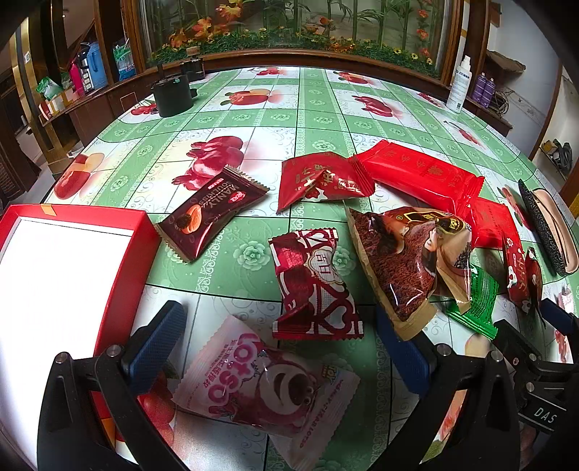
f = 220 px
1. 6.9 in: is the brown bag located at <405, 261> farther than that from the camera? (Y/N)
N
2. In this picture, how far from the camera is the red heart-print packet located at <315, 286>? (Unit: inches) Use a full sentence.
The distance between the lens and the red heart-print packet located at <315, 286> is 4.0 in.
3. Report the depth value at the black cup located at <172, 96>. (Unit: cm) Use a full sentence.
The distance from the camera to the black cup located at <172, 96> is 25.1 cm.
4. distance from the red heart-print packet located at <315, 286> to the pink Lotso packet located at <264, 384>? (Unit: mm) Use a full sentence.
The direct distance between the red heart-print packet located at <315, 286> and the pink Lotso packet located at <264, 384> works out to 50 mm.
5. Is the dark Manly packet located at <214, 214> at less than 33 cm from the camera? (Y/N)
Y
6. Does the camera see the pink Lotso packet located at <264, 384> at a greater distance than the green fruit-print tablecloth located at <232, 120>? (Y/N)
N
